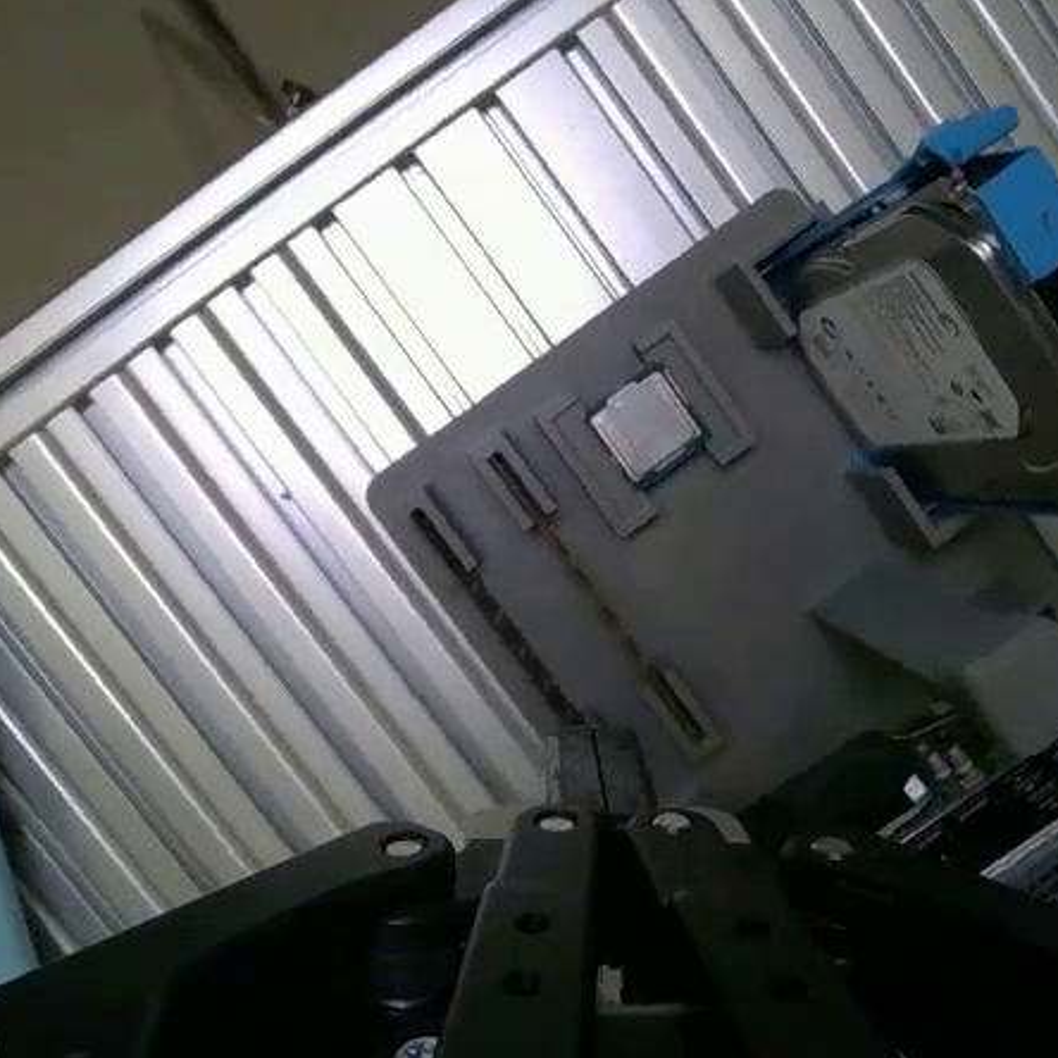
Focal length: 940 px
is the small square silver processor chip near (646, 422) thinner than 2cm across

no

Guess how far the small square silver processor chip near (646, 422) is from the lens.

14.1in

